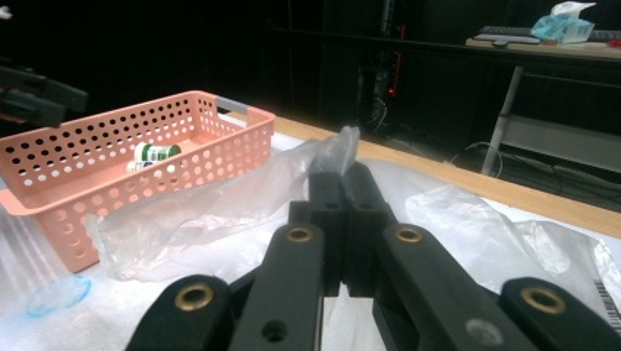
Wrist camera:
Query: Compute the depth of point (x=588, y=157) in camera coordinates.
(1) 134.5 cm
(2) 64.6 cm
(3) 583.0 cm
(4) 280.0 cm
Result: (1) 134.5 cm
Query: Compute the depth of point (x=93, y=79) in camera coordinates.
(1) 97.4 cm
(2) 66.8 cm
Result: (1) 97.4 cm
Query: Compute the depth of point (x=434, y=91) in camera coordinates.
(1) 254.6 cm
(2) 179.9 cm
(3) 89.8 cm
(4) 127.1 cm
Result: (2) 179.9 cm
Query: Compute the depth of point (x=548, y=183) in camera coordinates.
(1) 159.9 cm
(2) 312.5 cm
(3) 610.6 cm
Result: (1) 159.9 cm
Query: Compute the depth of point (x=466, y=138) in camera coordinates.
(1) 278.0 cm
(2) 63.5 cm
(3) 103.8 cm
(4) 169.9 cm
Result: (4) 169.9 cm
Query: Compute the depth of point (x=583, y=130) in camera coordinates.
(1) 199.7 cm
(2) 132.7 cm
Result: (2) 132.7 cm
